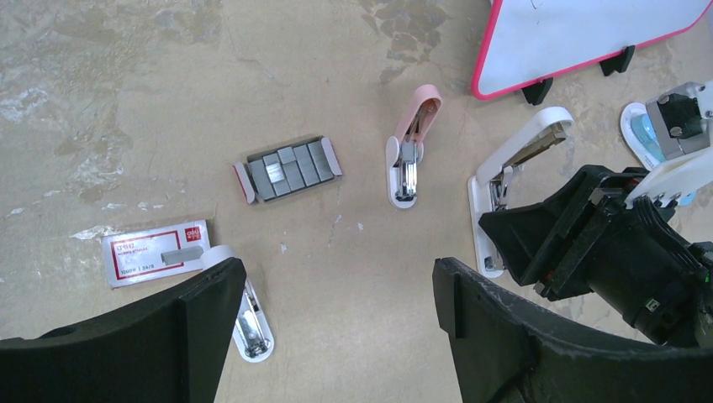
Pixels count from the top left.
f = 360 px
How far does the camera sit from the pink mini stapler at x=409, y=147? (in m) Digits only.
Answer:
0.33
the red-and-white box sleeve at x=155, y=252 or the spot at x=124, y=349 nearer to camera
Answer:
spot at x=124, y=349
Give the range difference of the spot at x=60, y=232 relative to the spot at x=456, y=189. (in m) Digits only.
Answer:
-0.12
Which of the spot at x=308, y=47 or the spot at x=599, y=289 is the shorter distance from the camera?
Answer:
spot at x=599, y=289
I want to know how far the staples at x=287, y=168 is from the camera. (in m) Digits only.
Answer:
0.30
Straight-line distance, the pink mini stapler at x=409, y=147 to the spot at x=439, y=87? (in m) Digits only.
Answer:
0.09
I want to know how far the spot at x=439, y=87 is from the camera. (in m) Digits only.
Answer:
0.37
